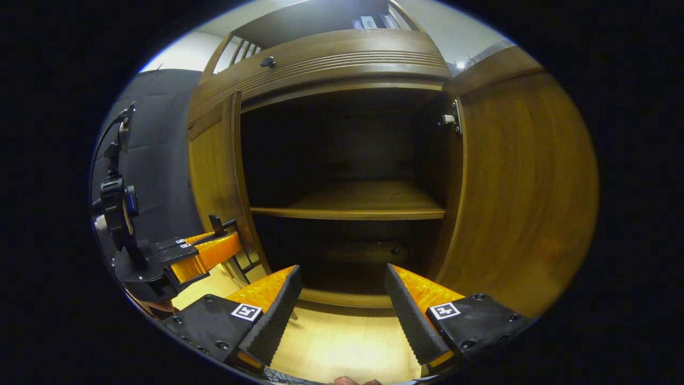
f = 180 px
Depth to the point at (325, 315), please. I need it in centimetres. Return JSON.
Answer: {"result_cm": 39.8}
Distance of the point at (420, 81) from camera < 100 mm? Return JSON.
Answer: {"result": false}
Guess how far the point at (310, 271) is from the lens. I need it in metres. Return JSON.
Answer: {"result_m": 0.491}
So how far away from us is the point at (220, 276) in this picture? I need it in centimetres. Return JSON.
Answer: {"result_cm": 53.4}
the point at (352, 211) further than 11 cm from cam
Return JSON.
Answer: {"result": true}
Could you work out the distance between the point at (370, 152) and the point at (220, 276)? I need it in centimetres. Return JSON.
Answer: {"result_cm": 84.2}
